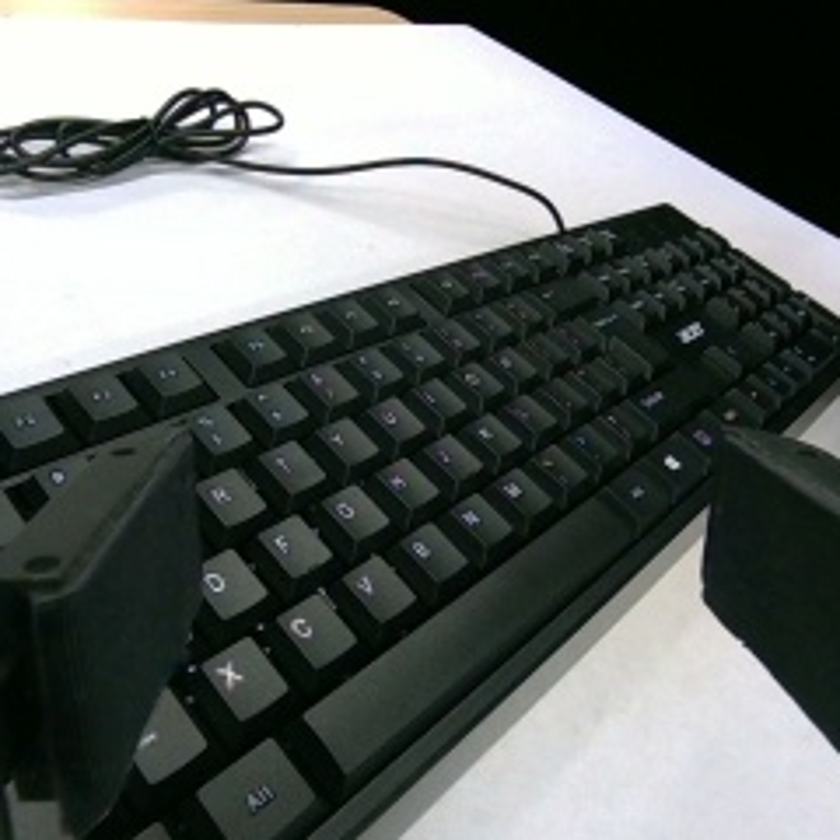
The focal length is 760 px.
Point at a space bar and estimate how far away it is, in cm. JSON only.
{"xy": [351, 729], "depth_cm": 14.9}
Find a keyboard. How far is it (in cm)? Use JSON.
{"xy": [456, 425], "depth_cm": 22.7}
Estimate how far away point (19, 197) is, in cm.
27.8
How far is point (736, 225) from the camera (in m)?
0.476
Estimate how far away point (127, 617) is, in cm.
7.6
